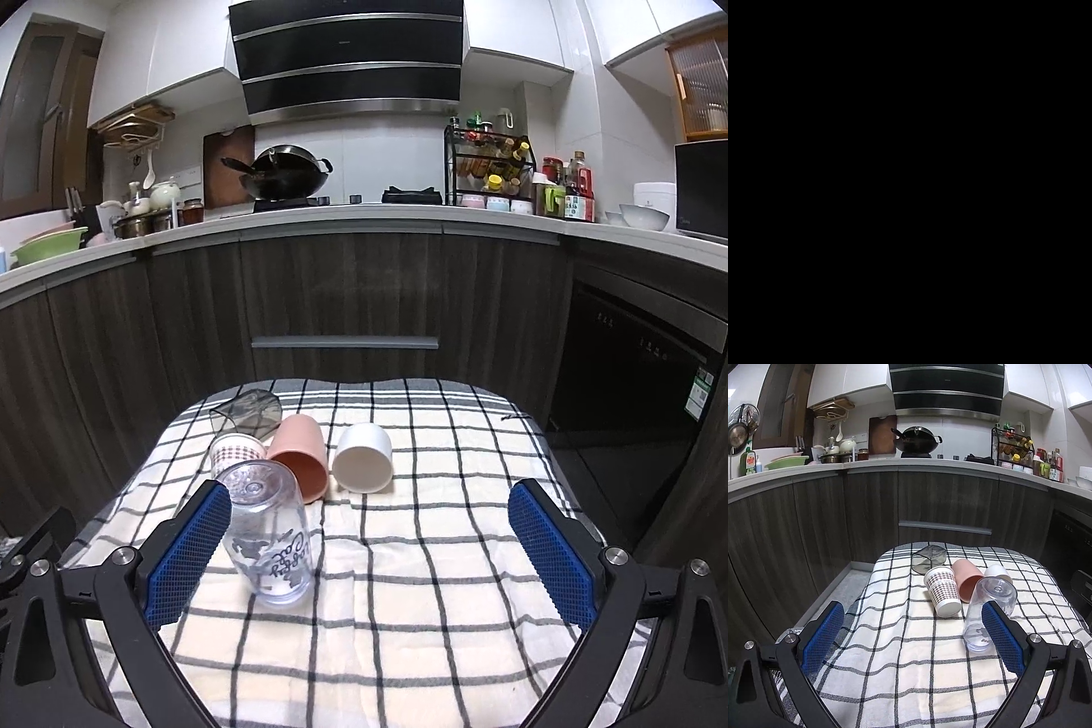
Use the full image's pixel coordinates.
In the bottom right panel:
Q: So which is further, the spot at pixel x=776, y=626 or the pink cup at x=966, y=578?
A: spot at pixel x=776, y=626
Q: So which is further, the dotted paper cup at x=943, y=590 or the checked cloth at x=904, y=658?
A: dotted paper cup
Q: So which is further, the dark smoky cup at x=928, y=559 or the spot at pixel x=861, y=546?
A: spot at pixel x=861, y=546
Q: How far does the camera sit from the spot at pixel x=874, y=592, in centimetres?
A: 38.7
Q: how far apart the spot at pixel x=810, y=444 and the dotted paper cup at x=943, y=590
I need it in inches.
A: 71.9
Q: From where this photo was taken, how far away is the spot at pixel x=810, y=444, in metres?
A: 1.296
